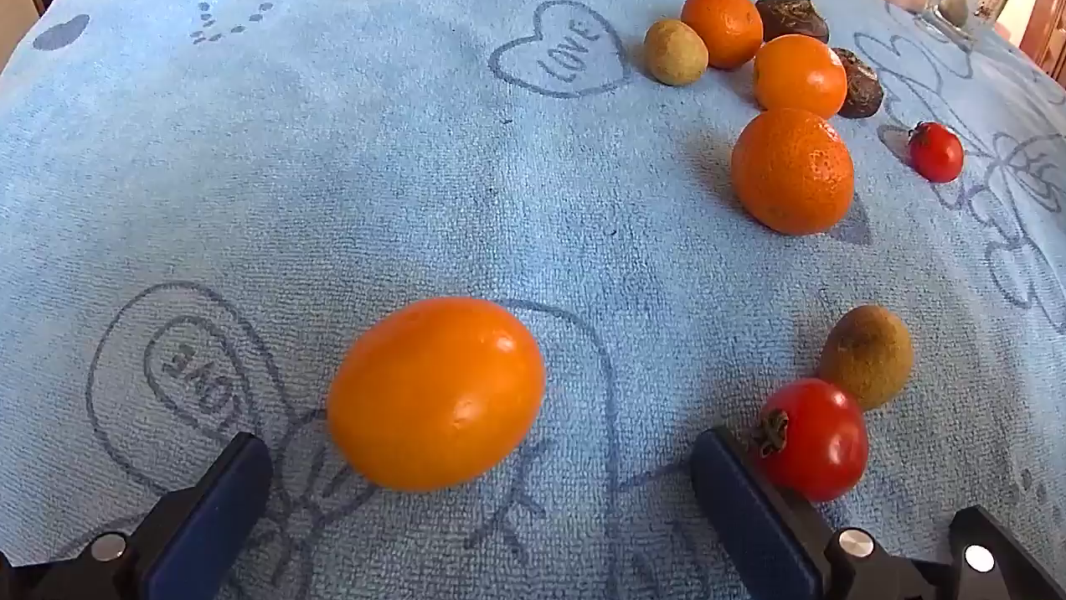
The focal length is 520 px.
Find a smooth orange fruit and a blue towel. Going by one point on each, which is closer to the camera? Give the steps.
Smooth orange fruit: at (436, 392), depth ≈ 8.8 cm
Blue towel: at (325, 97), depth ≈ 18.9 cm
Comparison: 8.8 < 18.9
Closer to the camera: smooth orange fruit
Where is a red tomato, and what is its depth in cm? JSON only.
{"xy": [809, 441], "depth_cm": 8.7}
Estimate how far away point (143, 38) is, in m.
0.21
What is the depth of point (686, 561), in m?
0.09
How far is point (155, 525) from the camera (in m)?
0.07
